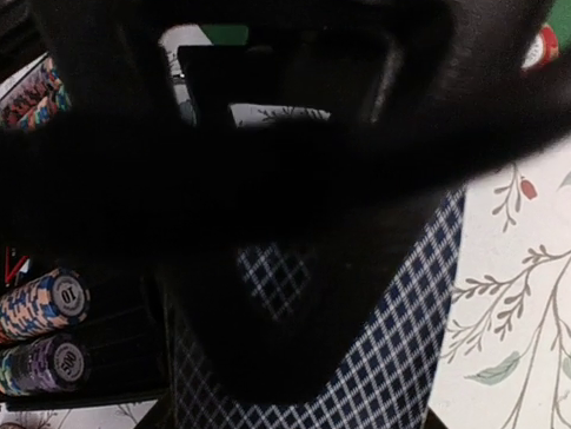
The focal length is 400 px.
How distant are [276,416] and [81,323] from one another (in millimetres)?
218

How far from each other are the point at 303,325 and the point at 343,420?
1.06 inches

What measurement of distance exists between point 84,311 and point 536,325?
27.4 centimetres

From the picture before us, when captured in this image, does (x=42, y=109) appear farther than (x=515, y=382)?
Yes

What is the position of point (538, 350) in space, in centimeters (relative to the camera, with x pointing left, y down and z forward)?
(-12.1, 6.6, 15.9)

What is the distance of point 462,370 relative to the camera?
0.17 m

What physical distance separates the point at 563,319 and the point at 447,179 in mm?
169

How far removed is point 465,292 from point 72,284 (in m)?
0.24

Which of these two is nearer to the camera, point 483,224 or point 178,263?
point 178,263

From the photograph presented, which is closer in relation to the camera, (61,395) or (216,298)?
(216,298)

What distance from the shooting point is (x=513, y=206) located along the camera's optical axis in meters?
0.18

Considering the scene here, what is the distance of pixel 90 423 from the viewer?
0.25 meters

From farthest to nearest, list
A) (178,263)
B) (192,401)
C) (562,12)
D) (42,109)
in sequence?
(42,109) > (562,12) > (192,401) > (178,263)

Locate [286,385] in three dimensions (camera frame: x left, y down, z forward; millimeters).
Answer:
(0, 28, 61)

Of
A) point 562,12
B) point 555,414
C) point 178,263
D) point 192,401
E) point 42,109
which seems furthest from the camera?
point 42,109

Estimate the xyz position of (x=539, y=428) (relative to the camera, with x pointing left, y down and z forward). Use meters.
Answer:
(-0.124, 0.106, 0.150)

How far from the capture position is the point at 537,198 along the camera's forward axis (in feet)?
0.56

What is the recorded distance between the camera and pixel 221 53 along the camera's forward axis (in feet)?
0.38

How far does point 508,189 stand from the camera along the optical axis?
0.18 meters

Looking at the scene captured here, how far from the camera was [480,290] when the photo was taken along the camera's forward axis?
176 mm

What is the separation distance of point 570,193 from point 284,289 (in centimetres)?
17.4

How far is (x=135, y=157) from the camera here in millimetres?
44

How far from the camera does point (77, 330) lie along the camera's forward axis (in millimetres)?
243
